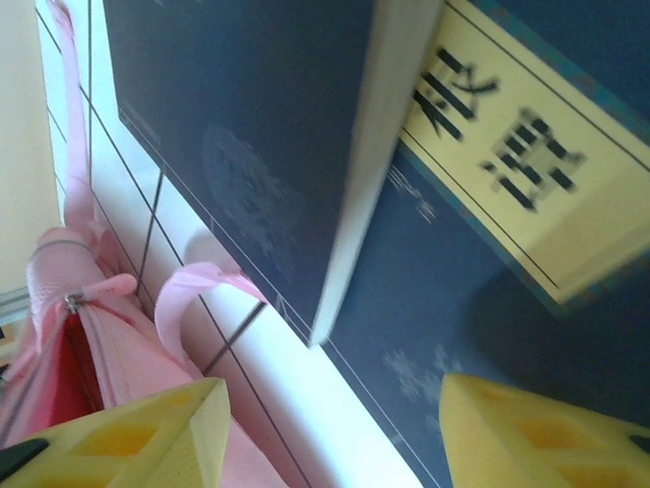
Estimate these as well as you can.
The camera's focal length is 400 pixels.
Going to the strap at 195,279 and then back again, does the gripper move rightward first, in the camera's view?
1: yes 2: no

2

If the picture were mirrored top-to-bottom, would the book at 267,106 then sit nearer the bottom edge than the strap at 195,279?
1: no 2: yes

2

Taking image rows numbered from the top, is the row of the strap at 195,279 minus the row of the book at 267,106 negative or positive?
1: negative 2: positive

2

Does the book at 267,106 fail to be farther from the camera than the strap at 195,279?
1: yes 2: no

1

